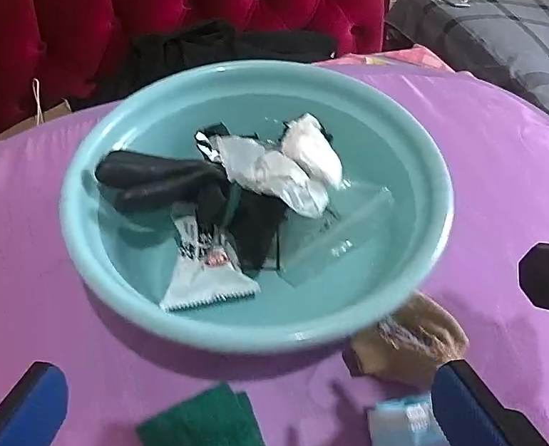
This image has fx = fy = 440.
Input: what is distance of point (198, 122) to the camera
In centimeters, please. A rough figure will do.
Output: It's 38cm away.
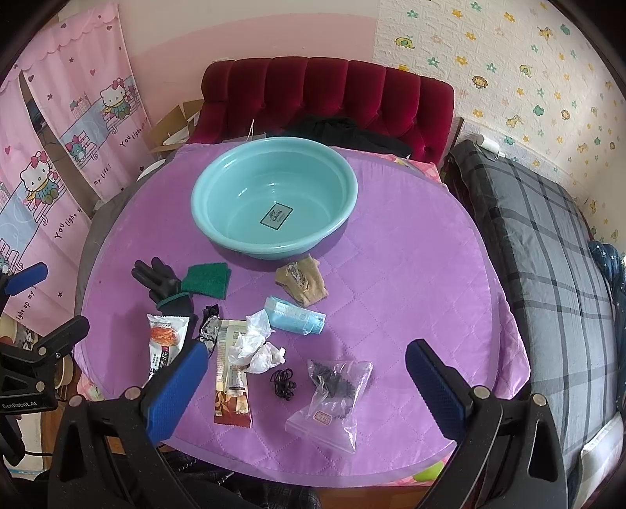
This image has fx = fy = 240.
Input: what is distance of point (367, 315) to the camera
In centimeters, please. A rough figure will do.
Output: It's 35cm away.
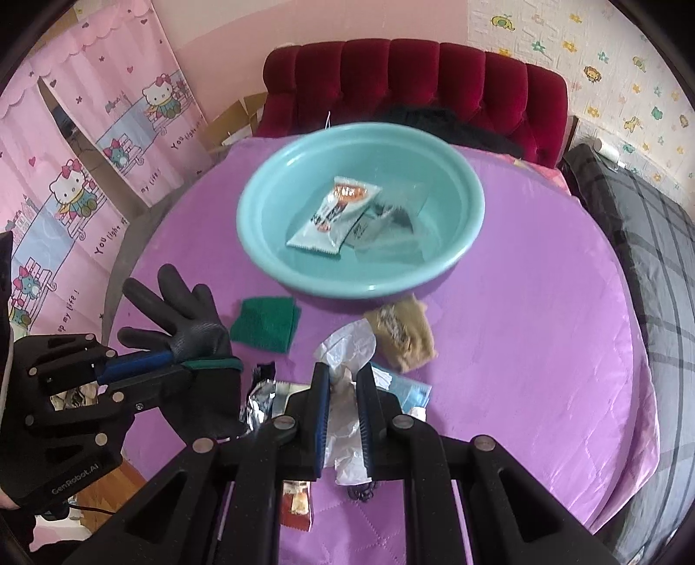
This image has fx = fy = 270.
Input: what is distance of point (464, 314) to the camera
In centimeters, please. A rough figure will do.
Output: It's 28cm away.
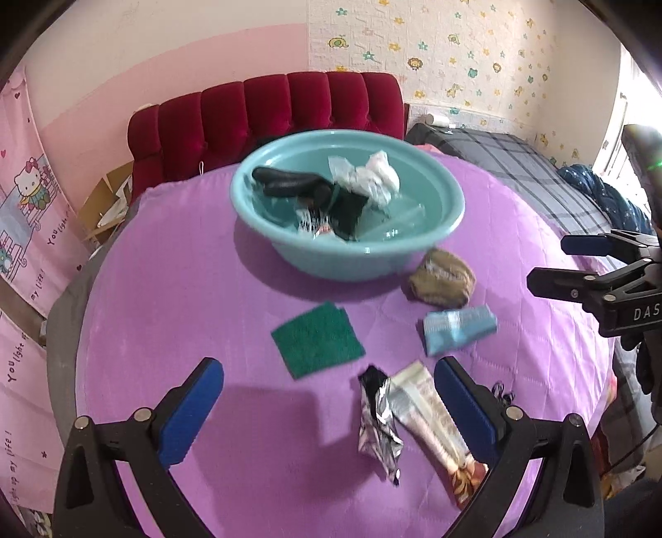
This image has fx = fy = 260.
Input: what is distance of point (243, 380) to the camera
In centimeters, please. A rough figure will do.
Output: It's 22cm away.
